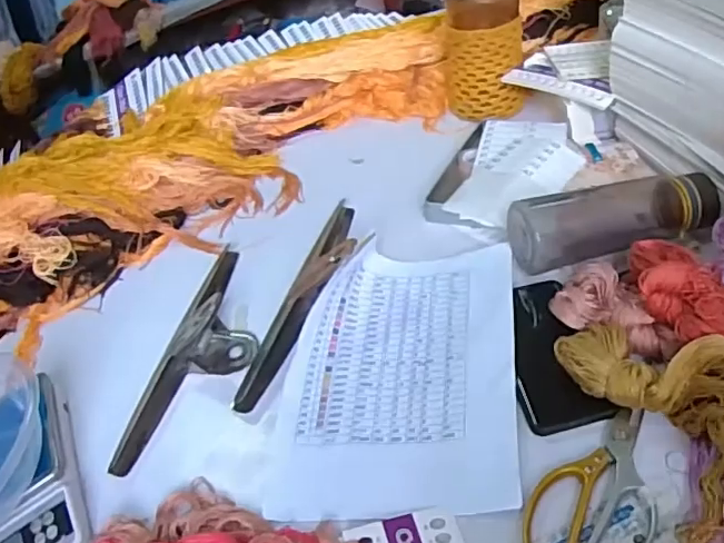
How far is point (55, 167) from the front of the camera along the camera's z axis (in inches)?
33.80

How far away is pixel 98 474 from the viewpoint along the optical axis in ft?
1.937

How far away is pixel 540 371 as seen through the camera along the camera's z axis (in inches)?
22.51

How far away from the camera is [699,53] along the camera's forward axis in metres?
0.613

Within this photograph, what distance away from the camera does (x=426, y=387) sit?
585mm

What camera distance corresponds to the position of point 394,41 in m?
1.012

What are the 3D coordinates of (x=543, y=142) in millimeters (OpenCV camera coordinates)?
(208, -159, 801)

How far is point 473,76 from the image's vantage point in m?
0.881

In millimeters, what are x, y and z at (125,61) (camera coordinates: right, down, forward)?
(-842, -730, 2173)

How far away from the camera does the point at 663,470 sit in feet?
1.544

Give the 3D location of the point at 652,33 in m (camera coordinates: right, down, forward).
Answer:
(0.288, -0.272, 0.669)

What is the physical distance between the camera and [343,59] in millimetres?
983
